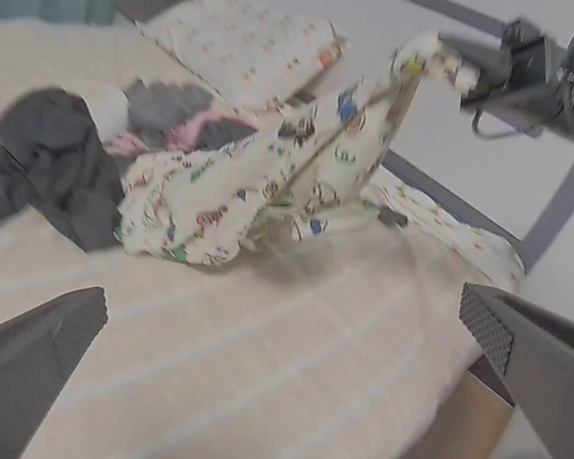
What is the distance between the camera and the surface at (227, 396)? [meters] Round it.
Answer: around 0.42 m
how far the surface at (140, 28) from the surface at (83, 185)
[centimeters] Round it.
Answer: around 101 cm
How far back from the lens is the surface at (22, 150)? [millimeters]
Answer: around 468 mm
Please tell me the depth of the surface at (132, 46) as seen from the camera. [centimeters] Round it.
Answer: around 107 cm
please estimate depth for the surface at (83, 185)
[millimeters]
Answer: around 494 mm
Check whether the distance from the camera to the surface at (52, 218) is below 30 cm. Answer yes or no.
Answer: no
